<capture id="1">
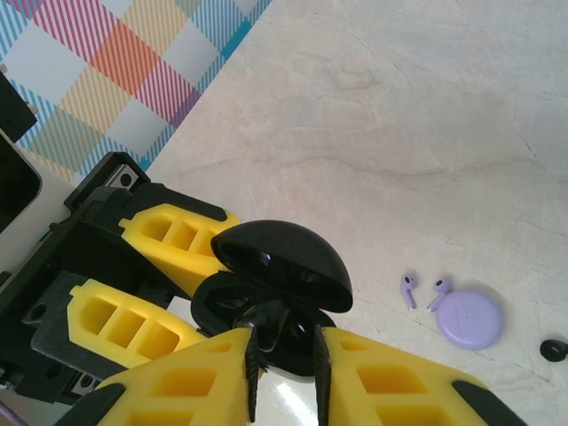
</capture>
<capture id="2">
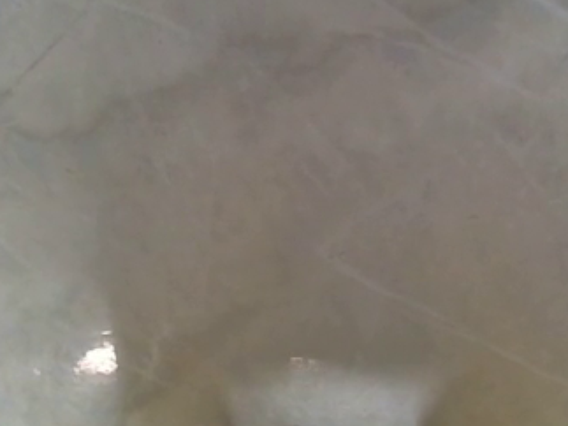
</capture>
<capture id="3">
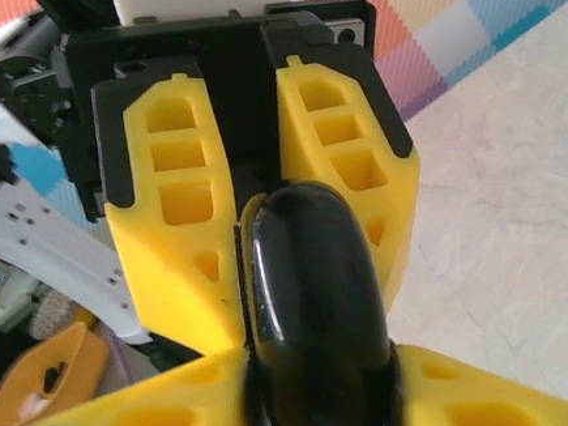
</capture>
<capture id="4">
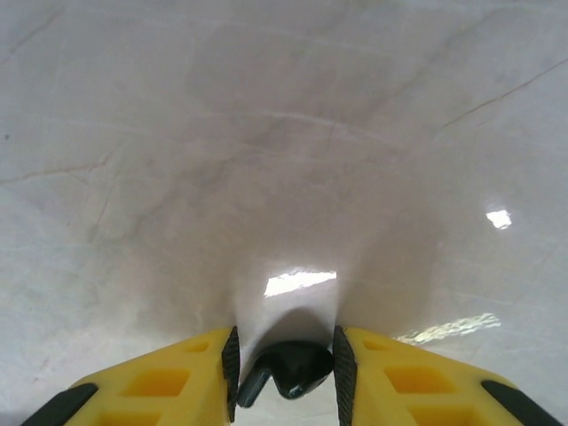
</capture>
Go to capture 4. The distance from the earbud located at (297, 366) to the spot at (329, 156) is 54 mm.
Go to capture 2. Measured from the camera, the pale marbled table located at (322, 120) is 72 mm away.
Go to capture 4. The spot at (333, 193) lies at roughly 74 mm from the camera.
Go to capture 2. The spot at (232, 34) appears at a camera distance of 69 mm.
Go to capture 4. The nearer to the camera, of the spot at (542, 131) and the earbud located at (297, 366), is the spot at (542, 131).
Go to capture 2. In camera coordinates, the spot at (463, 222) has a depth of 75 mm.
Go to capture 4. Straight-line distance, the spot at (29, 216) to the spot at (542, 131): 112 mm.
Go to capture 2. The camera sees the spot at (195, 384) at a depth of 87 mm.
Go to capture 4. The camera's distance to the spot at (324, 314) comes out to 89 mm.
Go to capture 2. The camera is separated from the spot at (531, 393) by 83 mm.
